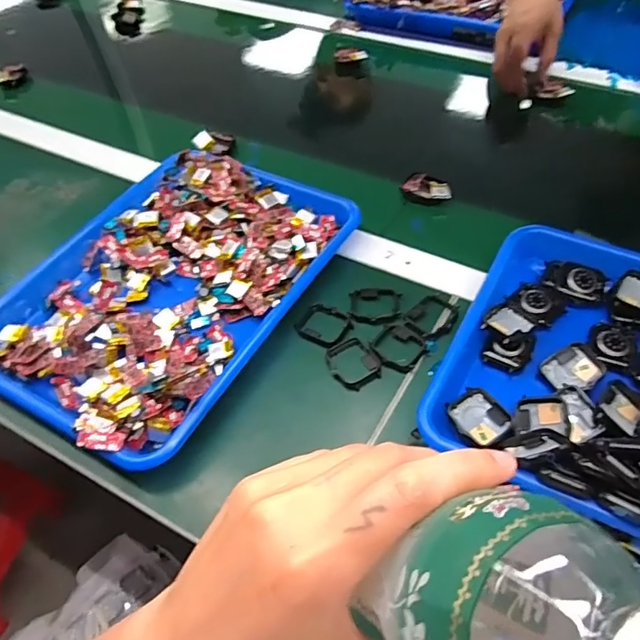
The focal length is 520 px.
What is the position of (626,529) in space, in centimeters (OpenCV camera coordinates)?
(19.1, 13.1, 29.9)

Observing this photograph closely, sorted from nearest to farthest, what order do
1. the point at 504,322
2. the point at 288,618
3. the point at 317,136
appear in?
the point at 288,618 → the point at 504,322 → the point at 317,136

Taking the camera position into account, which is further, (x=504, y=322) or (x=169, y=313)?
(x=169, y=313)

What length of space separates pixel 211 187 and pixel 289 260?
0.133 m

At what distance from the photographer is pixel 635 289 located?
0.421 m

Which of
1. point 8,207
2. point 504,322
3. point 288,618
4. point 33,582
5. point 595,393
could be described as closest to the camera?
point 288,618

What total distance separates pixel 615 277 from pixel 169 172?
460 mm

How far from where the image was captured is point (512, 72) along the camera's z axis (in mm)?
651

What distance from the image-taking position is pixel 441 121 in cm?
127.5

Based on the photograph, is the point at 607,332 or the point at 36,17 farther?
the point at 36,17

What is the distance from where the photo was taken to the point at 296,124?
1557mm

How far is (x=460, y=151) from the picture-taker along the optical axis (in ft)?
4.196

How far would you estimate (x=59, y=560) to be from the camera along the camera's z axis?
1.145 metres

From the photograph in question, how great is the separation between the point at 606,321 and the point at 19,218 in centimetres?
69.5

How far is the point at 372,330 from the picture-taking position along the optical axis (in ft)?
1.498

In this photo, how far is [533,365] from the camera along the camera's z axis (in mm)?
399

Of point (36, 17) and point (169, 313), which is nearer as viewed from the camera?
point (169, 313)

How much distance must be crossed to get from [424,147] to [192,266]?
39.20 inches

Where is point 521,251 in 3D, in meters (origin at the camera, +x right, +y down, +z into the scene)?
(0.181, -0.061, 0.458)

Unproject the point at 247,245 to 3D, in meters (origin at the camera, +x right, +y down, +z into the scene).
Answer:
(-0.067, -0.069, 0.505)

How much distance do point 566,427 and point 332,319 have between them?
0.214 metres

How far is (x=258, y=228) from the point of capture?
520 millimetres

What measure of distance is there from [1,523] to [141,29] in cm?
98.5
